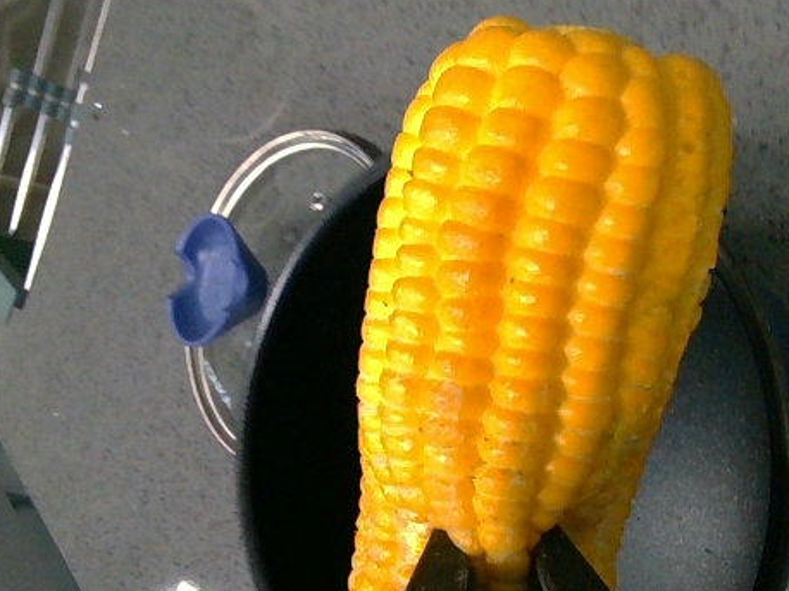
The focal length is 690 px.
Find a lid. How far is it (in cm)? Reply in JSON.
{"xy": [235, 250], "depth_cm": 29.8}
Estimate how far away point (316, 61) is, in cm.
35.6
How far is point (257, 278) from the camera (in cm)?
30.5
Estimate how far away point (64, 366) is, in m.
0.541
